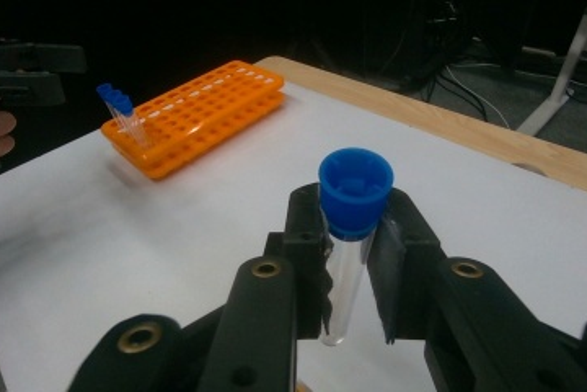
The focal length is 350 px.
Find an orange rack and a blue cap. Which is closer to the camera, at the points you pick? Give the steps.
Orange rack: pixel (193, 118), depth ≈ 46.9 cm
Blue cap: pixel (356, 172), depth ≈ 8.7 cm
Compare the depths: 8.7 < 46.9
Closer to the camera: blue cap
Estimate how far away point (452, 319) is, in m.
0.062
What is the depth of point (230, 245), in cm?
36.8
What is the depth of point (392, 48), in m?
1.543
